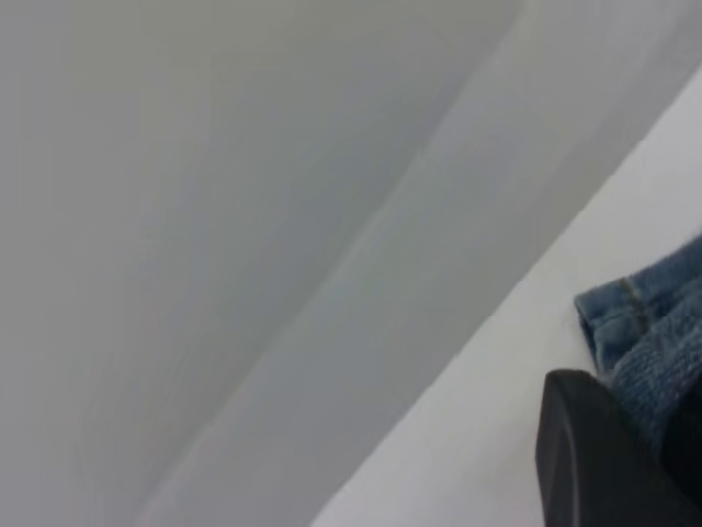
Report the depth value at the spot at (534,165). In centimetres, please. 28.2 cm
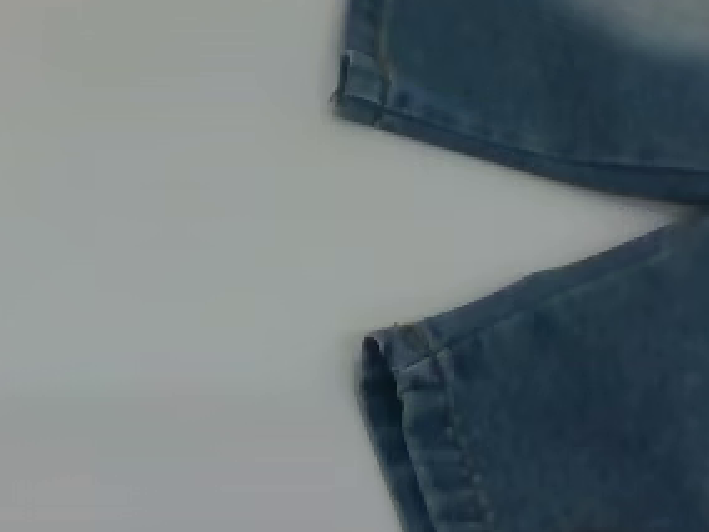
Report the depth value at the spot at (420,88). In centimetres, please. 57.7 cm
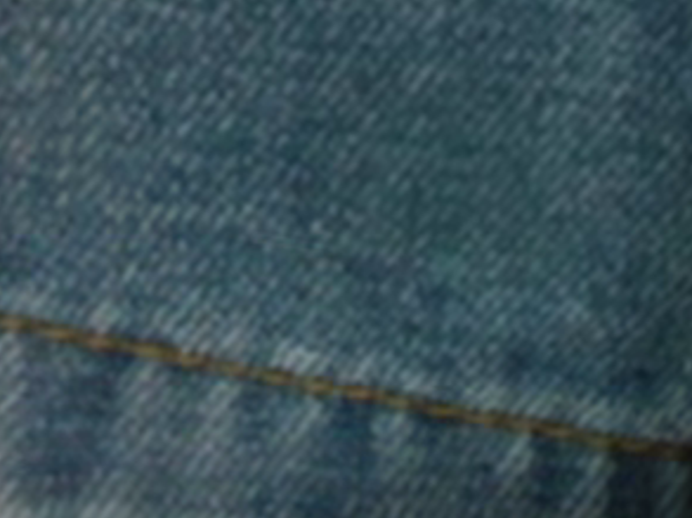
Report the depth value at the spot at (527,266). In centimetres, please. 11.3 cm
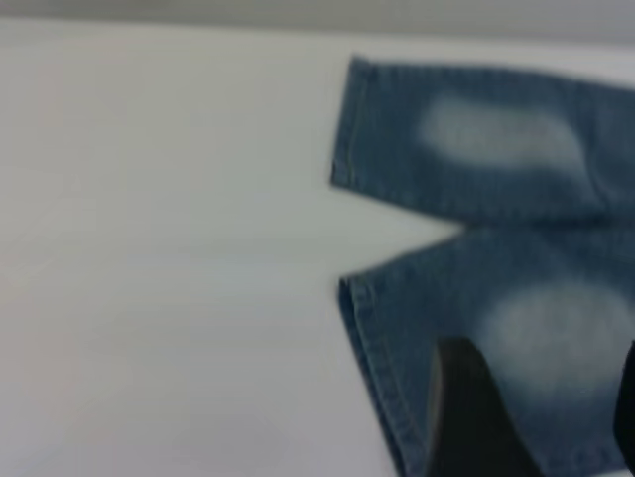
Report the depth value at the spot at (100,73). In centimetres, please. 62.0 cm
